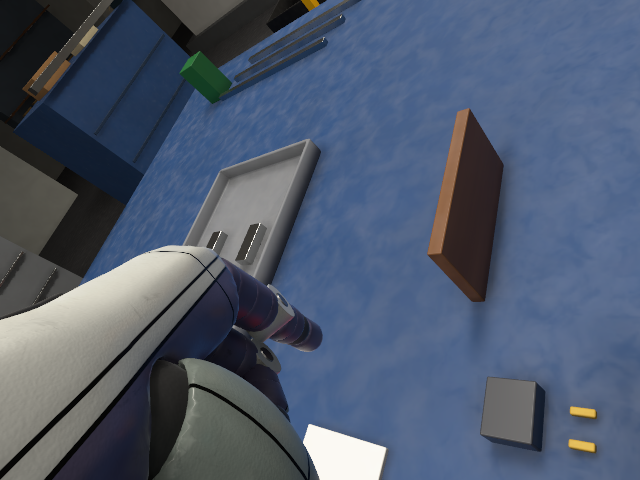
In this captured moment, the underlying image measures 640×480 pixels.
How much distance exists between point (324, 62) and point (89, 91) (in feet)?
7.917

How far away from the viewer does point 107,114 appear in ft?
10.141

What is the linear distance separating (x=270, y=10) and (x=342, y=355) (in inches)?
222.06

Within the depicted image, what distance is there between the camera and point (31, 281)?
3.271 metres

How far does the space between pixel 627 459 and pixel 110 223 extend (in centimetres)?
520.0

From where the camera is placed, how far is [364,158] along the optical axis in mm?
885

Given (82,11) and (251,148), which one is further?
(82,11)

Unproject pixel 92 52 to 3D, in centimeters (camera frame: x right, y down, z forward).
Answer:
(-155.4, -128.1, 307.0)

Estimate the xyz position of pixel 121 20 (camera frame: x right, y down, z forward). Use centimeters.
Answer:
(-143.4, -158.6, 324.7)

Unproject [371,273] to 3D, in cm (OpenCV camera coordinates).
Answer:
(8.1, 5.3, 70.5)

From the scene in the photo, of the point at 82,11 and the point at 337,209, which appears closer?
the point at 337,209

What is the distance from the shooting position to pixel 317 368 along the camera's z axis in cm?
67.0

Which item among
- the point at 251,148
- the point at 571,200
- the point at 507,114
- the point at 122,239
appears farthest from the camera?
the point at 122,239

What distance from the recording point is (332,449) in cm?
57.1

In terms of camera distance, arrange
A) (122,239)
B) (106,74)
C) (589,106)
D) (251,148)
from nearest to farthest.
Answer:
(589,106) → (251,148) → (122,239) → (106,74)

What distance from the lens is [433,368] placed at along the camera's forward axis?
55.1cm

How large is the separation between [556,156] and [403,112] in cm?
35.0

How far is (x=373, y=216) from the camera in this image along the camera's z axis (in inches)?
30.50

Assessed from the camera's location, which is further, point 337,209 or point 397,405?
point 337,209

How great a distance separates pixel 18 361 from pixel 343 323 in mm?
640

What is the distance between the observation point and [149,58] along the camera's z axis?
133.02 inches

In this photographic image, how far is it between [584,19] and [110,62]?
3219mm

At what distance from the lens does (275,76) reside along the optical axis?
145.0cm
